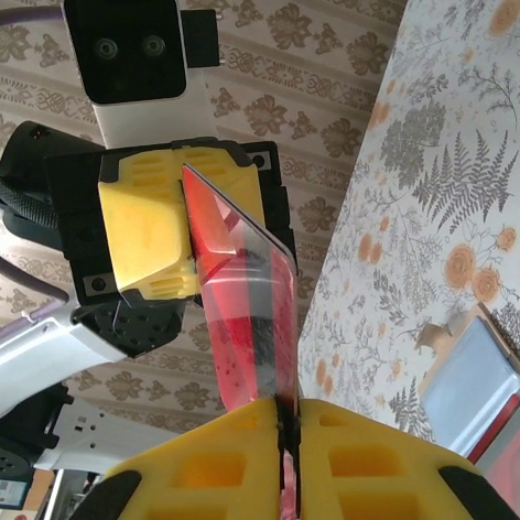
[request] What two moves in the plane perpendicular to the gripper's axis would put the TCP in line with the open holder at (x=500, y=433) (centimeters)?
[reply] 14.4 cm to the right, 15.5 cm down.
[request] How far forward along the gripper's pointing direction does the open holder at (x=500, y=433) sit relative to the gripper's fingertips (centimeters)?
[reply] 13.5 cm.
